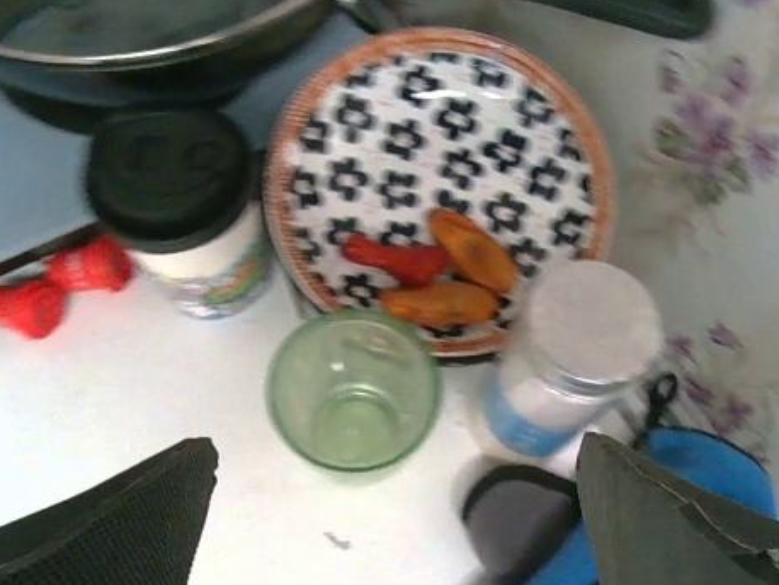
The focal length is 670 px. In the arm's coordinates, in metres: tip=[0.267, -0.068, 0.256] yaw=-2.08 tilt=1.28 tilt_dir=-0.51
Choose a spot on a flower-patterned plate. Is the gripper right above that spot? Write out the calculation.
Flower-patterned plate: pixel (422, 119)
Where the gripper would land: (382, 580)
Offset right in the picture ≈ 0.023 m
Offset up in the picture ≈ 0.273 m
Picture right, in the arm's axes = (cos(yaw), sin(yaw)) = (cos(-2.08), sin(-2.08)) = (-0.487, -0.873)
Picture up, in the arm's axes = (-sin(yaw), cos(yaw)) = (0.873, -0.487)
Move = offset right · picture right + offset up · picture up = 0.023 · (-0.487, -0.873) + 0.273 · (0.873, -0.487) = (0.227, -0.153) m
Target = tip + move = (0.267, -0.068) + (0.227, -0.153) = (0.494, -0.221) m
Distance to move = √(0.227² + (-0.153)²) = 0.274 m
Lined up (within 0.02 m)? 0.274 ≥ 0.02, so no
